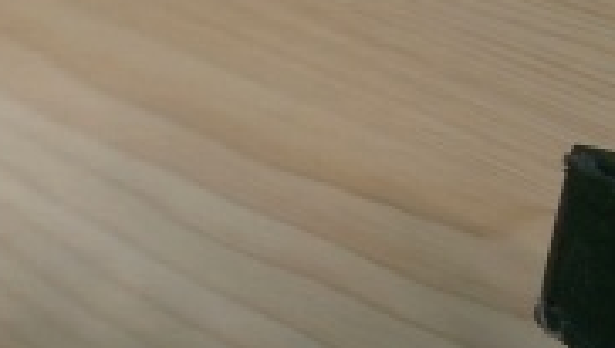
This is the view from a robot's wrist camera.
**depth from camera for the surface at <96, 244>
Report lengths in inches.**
About 5.4 inches

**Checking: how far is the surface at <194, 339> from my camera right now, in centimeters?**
About 12.9 centimeters

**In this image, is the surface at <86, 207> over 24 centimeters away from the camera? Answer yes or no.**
No

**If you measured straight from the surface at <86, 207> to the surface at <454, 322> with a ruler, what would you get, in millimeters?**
About 72 millimeters

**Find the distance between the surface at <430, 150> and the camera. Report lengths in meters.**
About 0.162 meters

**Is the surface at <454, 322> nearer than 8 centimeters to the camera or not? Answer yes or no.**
No

